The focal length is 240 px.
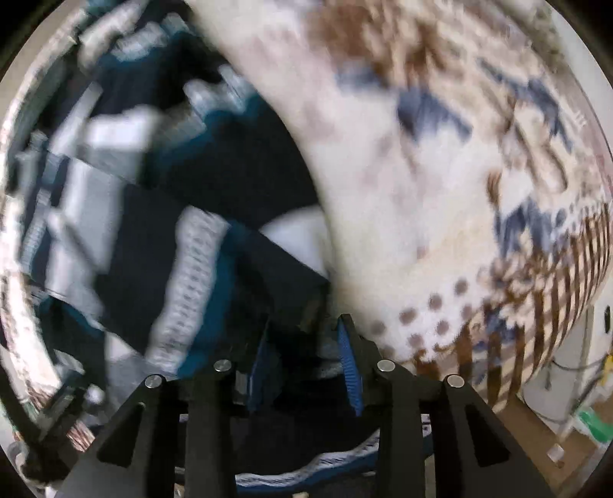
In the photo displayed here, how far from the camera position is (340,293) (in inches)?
4.88

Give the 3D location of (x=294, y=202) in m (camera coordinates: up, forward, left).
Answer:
(0.028, 0.117, 0.007)

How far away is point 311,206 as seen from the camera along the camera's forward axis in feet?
0.39

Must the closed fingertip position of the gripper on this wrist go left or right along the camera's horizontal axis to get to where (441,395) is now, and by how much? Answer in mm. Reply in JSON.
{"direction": "right", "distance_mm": 44}

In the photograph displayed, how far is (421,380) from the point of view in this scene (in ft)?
0.23

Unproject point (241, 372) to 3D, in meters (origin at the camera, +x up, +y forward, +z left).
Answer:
(-0.039, 0.072, 0.022)

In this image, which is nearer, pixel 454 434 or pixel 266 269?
pixel 454 434

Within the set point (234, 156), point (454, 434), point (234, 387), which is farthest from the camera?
point (234, 156)

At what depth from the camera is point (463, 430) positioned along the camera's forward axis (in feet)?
0.13

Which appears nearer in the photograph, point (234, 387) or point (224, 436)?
point (224, 436)

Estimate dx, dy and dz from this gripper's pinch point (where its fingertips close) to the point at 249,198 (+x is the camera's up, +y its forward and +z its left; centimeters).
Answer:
(6.6, -1.7, 3.0)

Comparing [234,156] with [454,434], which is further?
[234,156]

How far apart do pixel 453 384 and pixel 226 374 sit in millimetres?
77

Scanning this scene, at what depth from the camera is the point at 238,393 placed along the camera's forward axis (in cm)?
6.4

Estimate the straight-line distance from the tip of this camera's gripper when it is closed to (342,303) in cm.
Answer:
2.2

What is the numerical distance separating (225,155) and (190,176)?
0.02 m

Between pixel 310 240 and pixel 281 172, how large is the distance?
1.50 inches

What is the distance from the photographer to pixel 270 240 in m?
0.11

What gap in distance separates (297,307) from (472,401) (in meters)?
0.09

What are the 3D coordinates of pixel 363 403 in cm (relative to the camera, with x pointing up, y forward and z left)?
(-4.5, 6.1, -1.7)

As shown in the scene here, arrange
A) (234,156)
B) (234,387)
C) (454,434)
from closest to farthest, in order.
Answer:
(454,434) → (234,387) → (234,156)

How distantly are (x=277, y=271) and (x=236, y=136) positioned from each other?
7.5 centimetres

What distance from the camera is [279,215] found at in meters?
0.12

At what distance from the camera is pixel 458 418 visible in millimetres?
46

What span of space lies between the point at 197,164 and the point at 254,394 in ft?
0.35

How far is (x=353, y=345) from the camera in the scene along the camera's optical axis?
89mm
